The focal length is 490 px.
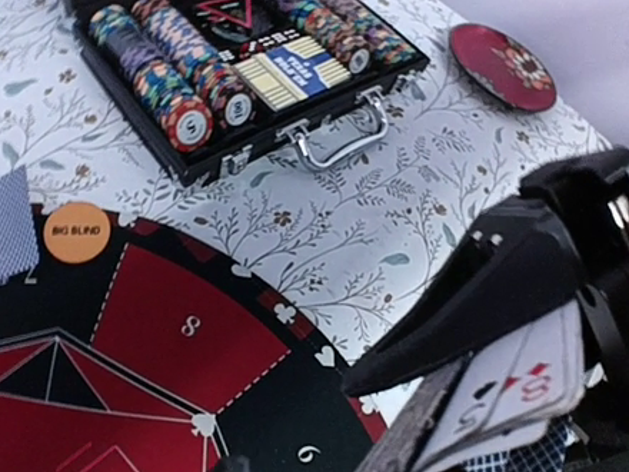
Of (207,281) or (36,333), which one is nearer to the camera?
(36,333)

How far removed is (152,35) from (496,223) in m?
0.363

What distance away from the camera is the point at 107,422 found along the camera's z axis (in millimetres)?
262

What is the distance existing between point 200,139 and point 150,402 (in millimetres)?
200

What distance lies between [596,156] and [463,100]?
1.388ft

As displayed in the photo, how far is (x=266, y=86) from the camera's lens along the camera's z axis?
40.3cm

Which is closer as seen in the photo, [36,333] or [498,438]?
[498,438]

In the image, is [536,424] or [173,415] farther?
[173,415]

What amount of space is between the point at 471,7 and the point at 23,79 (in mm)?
619

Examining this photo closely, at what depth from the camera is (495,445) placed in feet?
0.247

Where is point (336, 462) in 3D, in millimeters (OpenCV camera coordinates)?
(13, 144, 287)

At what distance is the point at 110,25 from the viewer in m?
0.370

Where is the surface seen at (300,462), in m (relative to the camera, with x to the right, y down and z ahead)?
(-0.009, 0.141, 0.282)

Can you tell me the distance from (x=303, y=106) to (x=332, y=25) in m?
0.119

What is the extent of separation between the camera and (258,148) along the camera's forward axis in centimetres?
37.5

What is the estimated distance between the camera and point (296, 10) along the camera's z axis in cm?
45.8

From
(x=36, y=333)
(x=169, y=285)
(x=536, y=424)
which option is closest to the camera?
(x=536, y=424)

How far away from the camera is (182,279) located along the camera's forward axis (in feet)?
1.056

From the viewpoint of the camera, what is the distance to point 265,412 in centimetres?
29.2

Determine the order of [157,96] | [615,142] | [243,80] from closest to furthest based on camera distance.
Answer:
[157,96]
[243,80]
[615,142]

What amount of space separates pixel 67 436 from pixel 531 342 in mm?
264

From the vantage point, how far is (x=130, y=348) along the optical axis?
0.946ft

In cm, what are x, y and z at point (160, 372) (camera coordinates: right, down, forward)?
(-9.6, 8.5, 28.7)
